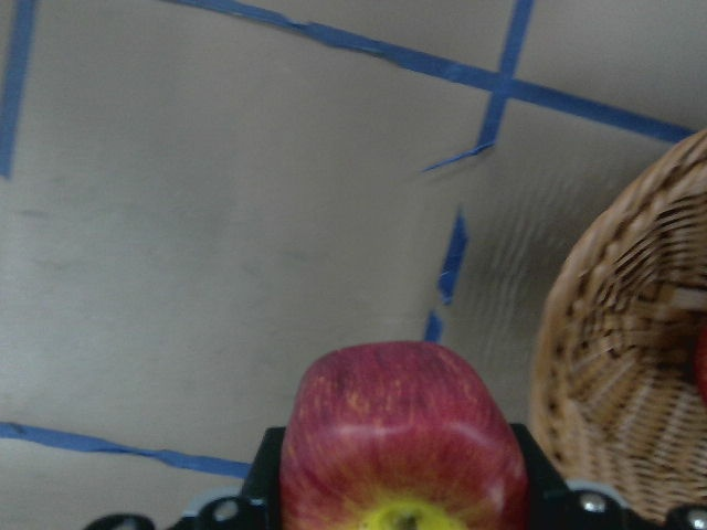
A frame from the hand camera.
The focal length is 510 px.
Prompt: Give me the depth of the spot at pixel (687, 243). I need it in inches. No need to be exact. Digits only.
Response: 11

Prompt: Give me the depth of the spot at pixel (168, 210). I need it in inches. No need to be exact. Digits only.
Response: 10

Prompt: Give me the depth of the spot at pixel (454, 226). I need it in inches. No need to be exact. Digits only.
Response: 11

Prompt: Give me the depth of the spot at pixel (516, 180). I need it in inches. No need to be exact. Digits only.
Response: 11

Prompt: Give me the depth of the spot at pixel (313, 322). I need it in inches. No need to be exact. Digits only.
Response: 11

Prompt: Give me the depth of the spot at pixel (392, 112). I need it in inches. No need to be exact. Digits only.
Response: 10

